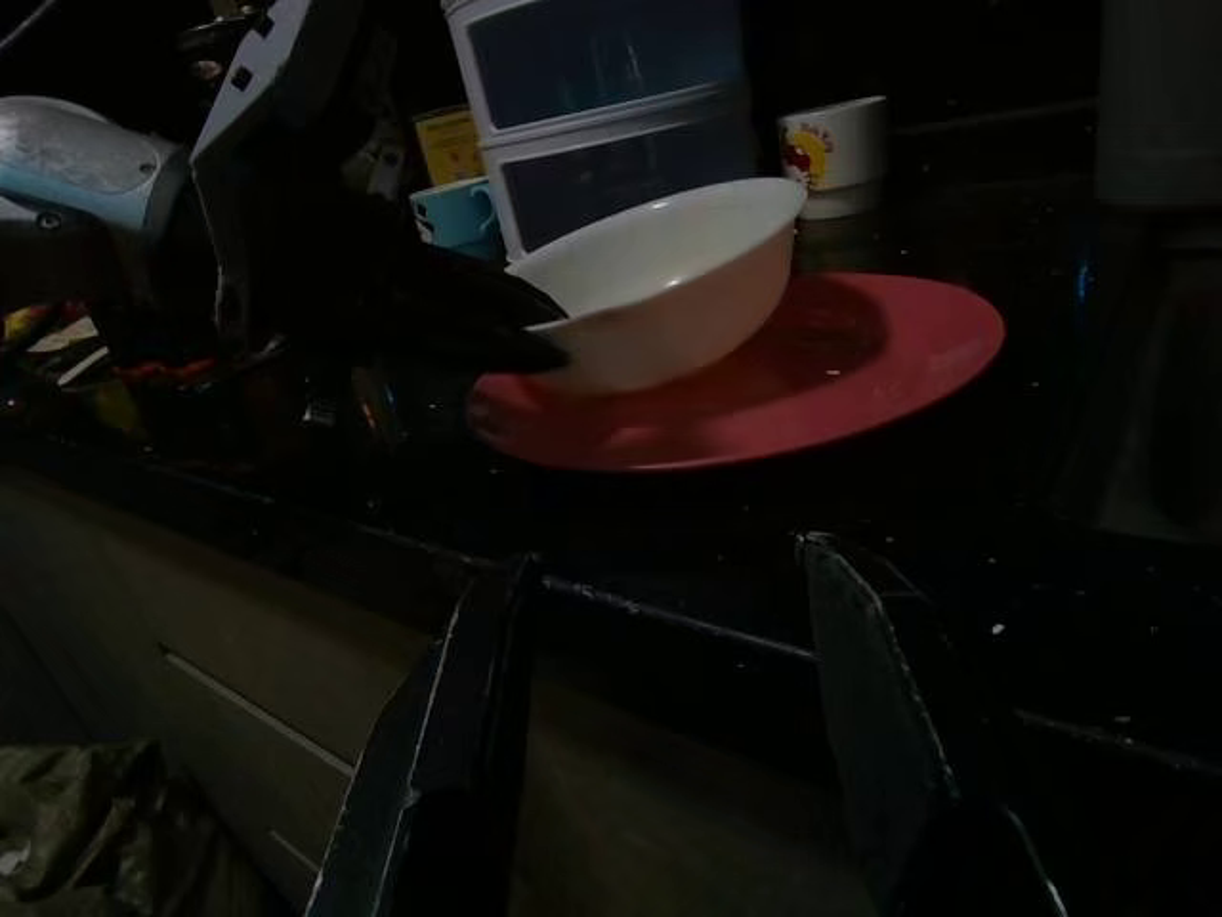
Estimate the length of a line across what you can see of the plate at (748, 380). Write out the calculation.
True span ~ 18.1 cm
Edges: (513, 454), (990, 305)
Span in the image = sqrt((990 - 513)**2 + (454 - 305)**2) = 500 px
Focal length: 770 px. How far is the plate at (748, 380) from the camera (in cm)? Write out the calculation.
Distance = focal length * true span / span in the image = 770 * 18.1 / 500 = 27.9 cm
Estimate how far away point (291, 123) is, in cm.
20.9
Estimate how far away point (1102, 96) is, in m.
0.468
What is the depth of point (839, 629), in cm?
9.2
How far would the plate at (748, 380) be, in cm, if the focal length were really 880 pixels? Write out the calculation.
Distance = focal length * true span / span in the image = 880 * 18.1 / 500 = 31.9 cm
